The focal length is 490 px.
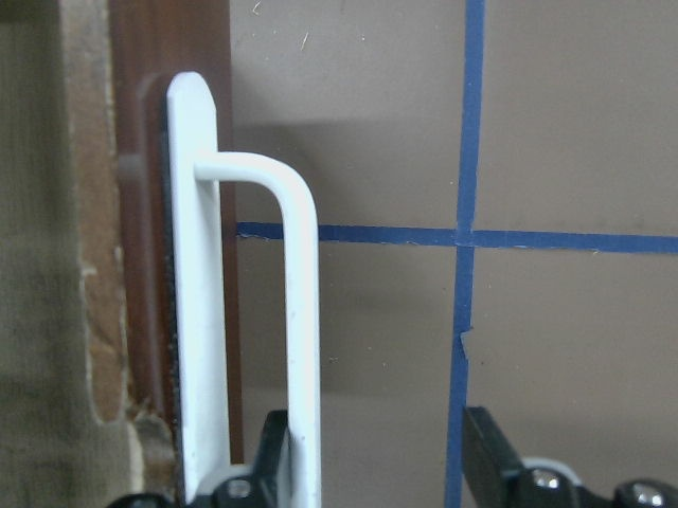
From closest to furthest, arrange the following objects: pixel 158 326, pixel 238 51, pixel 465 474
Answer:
pixel 158 326 < pixel 465 474 < pixel 238 51

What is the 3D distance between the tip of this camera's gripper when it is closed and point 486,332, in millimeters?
140

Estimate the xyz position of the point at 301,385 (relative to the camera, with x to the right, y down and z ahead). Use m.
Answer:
(-0.012, 0.037, 0.135)

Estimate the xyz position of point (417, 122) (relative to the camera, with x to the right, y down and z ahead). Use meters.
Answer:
(0.041, -0.072, 0.274)

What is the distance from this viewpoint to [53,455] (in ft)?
0.499

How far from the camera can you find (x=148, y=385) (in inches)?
5.27

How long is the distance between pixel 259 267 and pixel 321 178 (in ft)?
0.217

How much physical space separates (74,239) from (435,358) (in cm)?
20.6

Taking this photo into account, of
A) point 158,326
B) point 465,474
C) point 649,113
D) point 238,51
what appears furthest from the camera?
point 238,51

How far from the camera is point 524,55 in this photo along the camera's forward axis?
0.860 ft

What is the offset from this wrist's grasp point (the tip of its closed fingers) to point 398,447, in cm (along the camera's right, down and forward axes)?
(2.1, 5.9, 13.6)

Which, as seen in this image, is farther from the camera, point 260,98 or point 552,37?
point 260,98

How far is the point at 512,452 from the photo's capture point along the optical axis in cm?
12.5

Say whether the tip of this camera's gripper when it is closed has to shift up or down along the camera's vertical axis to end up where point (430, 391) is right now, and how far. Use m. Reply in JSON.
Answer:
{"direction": "down", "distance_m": 0.023}

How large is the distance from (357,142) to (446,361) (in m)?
0.137

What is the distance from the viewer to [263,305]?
29.9 centimetres

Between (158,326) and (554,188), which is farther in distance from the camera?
(554,188)

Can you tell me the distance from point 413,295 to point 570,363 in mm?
95

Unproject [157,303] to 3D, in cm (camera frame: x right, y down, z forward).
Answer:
(-5.2, 1.4, 13.4)

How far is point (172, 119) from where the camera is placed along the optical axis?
0.132 metres

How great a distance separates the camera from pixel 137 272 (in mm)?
129

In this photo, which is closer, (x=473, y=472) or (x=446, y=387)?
(x=473, y=472)

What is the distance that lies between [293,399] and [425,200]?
169mm

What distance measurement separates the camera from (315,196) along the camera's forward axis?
288mm

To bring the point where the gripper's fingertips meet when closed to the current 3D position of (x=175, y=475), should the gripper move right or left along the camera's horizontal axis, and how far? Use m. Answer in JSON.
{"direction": "left", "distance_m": 0.058}

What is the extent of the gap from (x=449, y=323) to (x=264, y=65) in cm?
18.4

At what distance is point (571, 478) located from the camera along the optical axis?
0.112 metres
